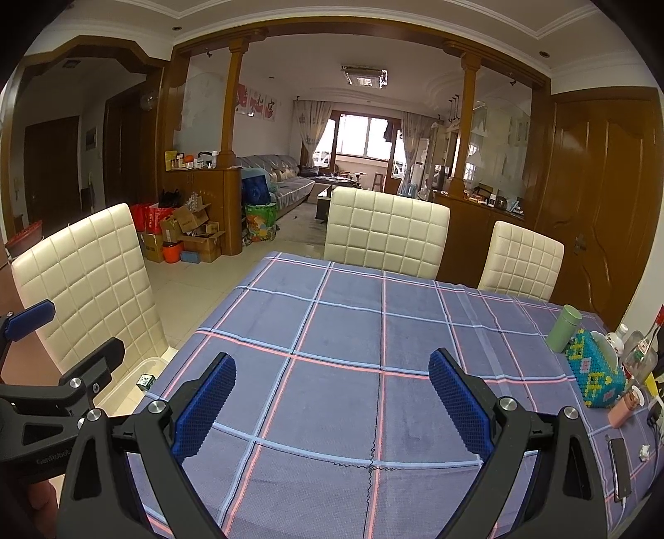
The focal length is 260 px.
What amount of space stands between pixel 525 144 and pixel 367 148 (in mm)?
4172

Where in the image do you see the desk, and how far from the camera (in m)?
[332, 332], 0.470 m

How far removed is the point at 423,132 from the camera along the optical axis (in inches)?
186.38

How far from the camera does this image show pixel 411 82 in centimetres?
304.1

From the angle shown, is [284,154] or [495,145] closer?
[495,145]

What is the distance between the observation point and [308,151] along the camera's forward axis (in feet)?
17.789

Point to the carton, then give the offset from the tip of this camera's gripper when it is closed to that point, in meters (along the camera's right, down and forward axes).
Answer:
(146, 380), offset (-0.433, 0.195, 0.318)

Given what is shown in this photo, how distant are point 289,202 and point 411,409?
3725mm

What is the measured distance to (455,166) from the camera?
1.748 metres

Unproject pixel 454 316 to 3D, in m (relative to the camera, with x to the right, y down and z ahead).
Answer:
(0.293, 0.083, 0.556)

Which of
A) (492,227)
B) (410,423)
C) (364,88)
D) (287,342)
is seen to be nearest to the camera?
(410,423)

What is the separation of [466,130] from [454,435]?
7.000ft

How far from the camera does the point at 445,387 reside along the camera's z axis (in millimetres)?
100

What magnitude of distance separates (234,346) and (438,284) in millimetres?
560

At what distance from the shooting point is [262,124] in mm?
3879

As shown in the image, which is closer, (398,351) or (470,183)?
(398,351)

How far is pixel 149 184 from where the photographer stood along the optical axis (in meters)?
2.026

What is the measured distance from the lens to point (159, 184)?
2.047m

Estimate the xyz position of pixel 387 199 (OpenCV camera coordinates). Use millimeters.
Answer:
(176, -262, 767)
